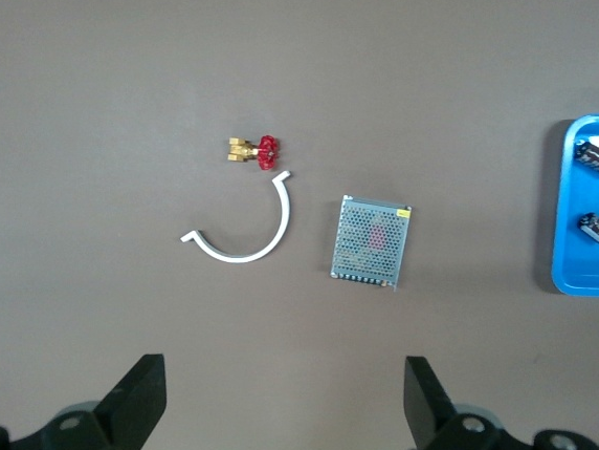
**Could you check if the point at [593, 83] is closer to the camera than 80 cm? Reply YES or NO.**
YES

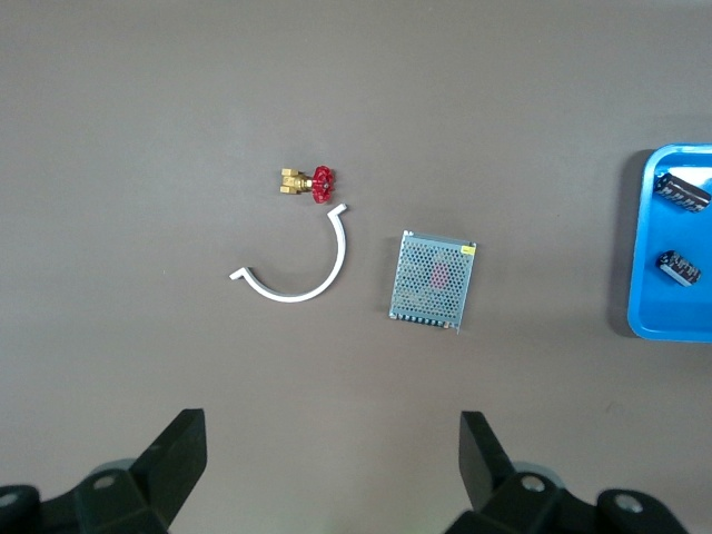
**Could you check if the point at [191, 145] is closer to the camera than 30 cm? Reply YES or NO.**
NO

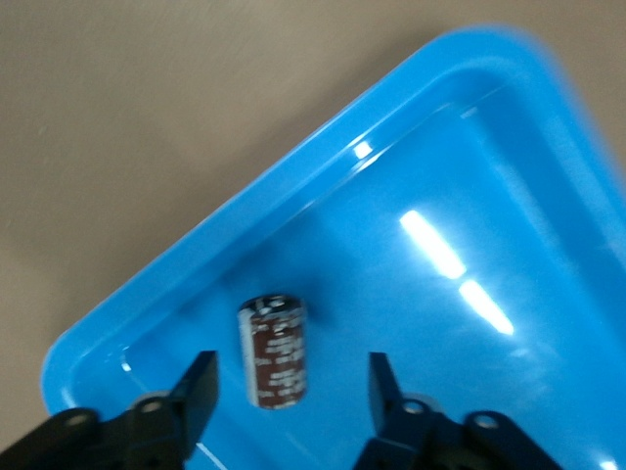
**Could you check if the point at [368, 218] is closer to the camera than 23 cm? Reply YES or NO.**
YES

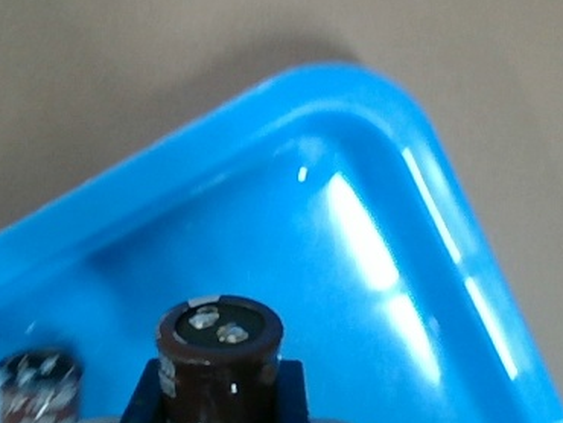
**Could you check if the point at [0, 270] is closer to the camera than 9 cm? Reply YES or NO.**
NO

